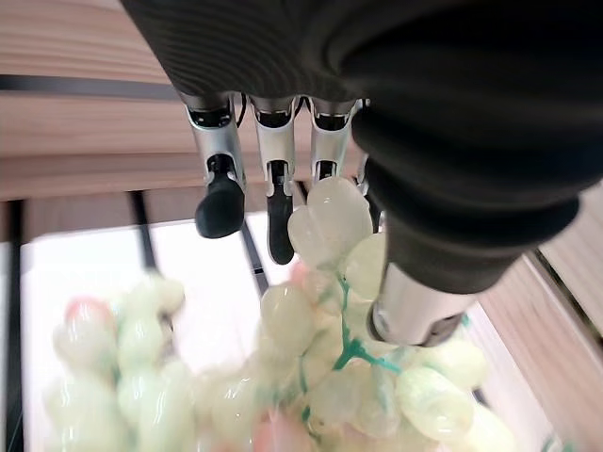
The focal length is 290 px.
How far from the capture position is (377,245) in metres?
0.12

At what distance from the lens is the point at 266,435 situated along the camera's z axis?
0.434 feet

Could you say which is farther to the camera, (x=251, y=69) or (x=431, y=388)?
(x=431, y=388)

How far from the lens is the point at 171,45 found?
0.05 metres

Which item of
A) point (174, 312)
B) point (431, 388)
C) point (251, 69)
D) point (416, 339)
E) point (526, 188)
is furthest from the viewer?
point (174, 312)

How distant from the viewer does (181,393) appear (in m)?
0.16

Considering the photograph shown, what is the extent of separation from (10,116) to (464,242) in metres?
0.24

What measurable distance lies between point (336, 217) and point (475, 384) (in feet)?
0.35

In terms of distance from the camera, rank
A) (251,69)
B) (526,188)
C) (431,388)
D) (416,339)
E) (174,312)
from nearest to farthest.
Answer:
(526,188) < (251,69) < (416,339) < (431,388) < (174,312)

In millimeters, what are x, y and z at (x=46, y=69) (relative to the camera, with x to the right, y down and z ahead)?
(-140, -94, 155)

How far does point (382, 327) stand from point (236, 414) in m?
0.09

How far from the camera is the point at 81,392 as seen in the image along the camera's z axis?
0.14m

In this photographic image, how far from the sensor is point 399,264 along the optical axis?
66 mm

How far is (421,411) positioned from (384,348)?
0.03 meters

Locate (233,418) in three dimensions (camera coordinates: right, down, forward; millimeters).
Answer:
(-35, 81, 137)

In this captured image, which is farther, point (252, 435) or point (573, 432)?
point (573, 432)

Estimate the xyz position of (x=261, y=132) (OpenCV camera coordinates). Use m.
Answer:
(-0.021, -0.050, 0.131)

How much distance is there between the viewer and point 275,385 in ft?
0.46

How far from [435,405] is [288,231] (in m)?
0.10

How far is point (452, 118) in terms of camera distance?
3.5cm

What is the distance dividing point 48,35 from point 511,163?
0.682 ft

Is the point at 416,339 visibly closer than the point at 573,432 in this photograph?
Yes

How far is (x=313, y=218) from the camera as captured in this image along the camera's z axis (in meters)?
0.12
